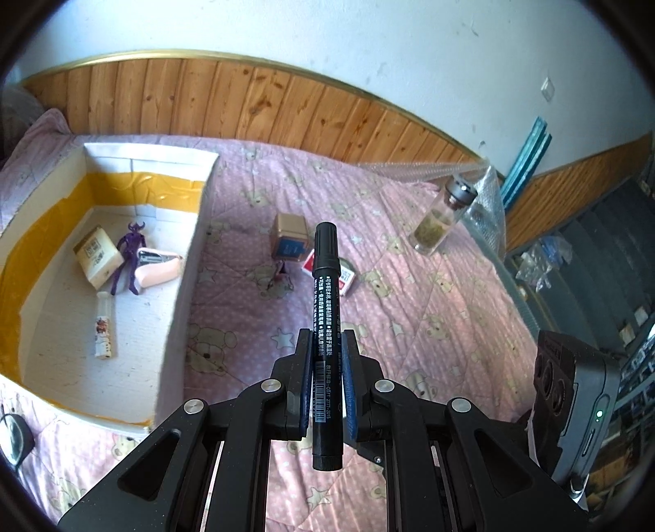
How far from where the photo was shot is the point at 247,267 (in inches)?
13.04

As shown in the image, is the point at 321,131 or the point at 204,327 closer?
the point at 204,327

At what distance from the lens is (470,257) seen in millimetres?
632

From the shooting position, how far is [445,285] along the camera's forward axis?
483 mm

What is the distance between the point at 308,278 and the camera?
360 mm

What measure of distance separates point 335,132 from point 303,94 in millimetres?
144

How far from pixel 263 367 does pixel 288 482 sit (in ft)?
0.418

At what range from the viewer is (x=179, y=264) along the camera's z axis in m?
0.270

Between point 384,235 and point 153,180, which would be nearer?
point 153,180

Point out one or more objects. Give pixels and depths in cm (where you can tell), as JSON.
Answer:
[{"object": "tan packet", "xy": [98, 256]}, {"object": "small dark clip", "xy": [282, 268], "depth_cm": 35.5}, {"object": "pink stapler", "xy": [159, 268], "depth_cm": 24.9}, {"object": "white cardboard box", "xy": [192, 246], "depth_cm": 18.0}, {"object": "small tube", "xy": [103, 323]}, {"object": "black marker", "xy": [326, 311], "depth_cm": 12.1}]

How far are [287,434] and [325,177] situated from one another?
0.597m

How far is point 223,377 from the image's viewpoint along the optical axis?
227mm

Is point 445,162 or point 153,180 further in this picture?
point 445,162

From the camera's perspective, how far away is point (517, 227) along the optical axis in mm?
1188

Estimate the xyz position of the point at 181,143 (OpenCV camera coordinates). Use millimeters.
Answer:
(-337, -301, 472)

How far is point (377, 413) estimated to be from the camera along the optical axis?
0.229ft

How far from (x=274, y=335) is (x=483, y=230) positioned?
3.063 ft

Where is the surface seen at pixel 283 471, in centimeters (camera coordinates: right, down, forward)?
(-3.9, 19.0, 18.3)
